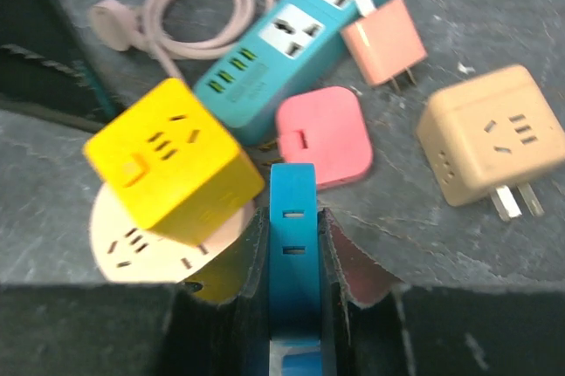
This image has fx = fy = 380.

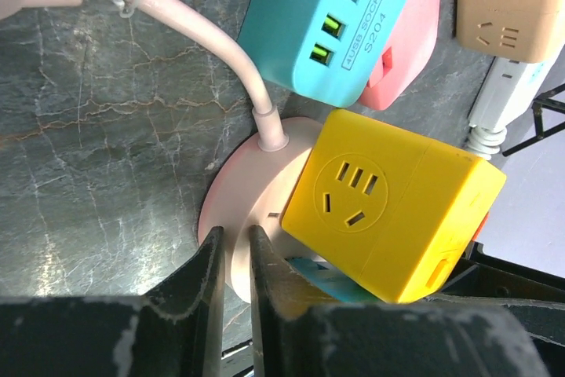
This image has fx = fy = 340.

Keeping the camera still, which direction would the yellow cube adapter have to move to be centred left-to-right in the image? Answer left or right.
left
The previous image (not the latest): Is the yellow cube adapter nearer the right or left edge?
left
